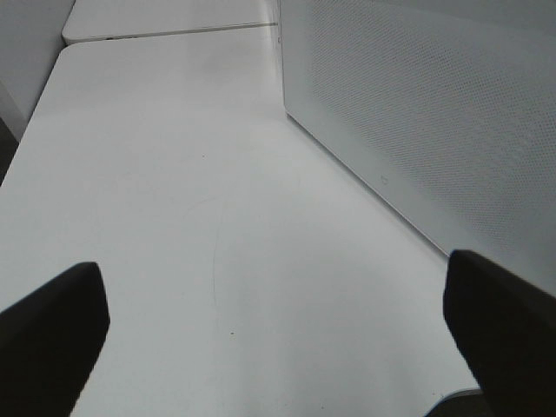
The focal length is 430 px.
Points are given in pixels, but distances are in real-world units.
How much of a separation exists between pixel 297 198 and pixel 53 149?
1.040ft

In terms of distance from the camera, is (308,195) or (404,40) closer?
(404,40)

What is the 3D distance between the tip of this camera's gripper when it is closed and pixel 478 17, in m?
0.23

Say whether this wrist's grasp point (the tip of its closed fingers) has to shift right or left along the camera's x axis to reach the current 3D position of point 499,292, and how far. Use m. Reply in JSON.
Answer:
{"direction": "right", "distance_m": 0.049}

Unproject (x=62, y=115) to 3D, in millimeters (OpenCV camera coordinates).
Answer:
(-288, -99, 583)

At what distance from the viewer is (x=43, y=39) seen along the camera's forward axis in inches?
25.21

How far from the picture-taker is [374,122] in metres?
0.40

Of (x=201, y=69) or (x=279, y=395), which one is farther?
(x=201, y=69)

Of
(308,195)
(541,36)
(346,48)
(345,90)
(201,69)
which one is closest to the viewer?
(541,36)

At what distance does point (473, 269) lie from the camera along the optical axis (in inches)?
4.17

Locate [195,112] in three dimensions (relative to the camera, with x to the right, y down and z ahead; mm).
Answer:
(-107, -103, 572)

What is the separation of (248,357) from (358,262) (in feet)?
0.44

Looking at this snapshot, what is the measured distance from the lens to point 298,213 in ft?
1.49

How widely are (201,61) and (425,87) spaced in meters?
0.41

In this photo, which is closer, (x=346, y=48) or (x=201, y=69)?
(x=346, y=48)

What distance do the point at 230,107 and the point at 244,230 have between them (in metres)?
0.20

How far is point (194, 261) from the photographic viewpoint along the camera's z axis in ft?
1.40

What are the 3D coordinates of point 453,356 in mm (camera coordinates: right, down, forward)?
(145, 137, 355)

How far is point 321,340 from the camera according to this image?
36.9cm

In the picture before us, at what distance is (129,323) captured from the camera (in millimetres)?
390

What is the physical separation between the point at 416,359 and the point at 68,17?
0.75m

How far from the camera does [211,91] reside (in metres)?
0.60

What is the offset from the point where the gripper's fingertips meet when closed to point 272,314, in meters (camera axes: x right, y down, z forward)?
(-0.004, 0.080, 0.266)

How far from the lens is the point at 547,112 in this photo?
0.829 ft

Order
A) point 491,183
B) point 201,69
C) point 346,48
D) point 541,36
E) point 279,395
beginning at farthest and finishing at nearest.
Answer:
point 201,69
point 346,48
point 279,395
point 491,183
point 541,36

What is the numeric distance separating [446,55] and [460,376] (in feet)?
0.81

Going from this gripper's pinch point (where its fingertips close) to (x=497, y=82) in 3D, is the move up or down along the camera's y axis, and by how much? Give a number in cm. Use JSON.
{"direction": "up", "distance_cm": 9.9}
